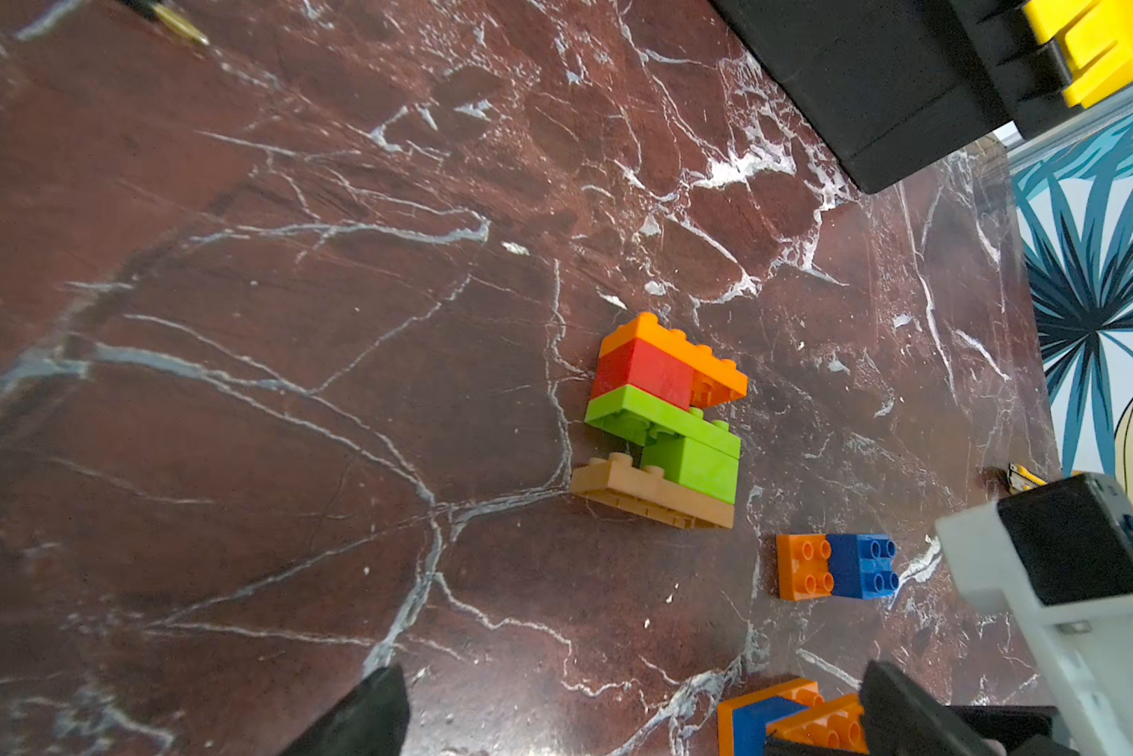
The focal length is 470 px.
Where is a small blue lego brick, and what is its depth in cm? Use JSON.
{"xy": [860, 554], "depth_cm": 25.4}
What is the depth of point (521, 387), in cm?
18.9
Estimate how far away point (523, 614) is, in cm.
17.5
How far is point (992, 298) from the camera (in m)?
0.528
